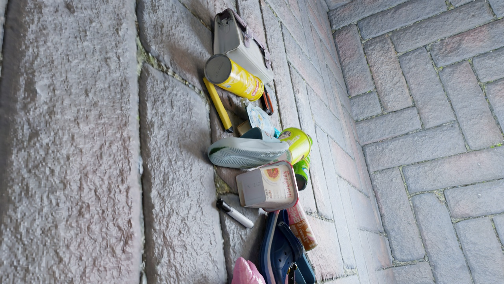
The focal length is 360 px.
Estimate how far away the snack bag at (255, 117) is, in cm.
97.5
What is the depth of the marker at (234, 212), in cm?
77.8
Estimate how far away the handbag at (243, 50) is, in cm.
100.2
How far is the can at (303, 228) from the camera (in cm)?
102.1
